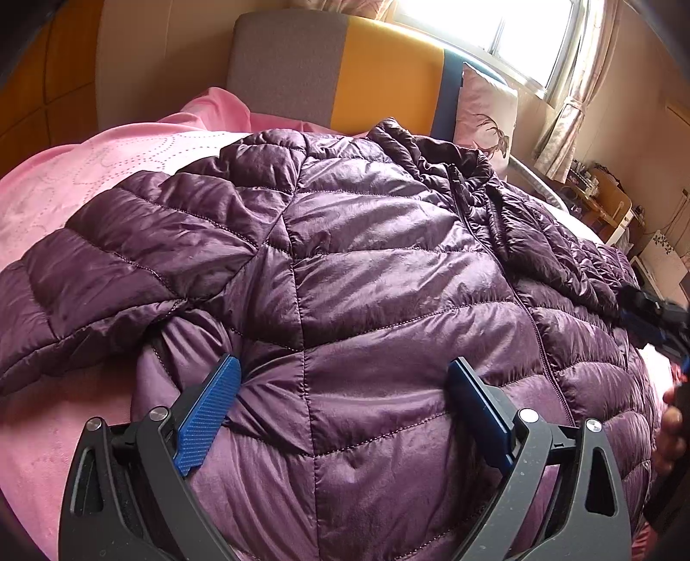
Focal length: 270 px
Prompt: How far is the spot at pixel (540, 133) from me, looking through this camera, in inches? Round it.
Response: 45

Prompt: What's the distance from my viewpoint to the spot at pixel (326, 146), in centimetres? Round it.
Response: 22

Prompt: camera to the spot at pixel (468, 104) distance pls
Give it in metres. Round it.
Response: 0.73

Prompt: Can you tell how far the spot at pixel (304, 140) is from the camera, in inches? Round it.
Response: 9

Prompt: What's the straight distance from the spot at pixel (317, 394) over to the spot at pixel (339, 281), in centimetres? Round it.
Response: 6

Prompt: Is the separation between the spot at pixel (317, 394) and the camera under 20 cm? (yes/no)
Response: Yes.

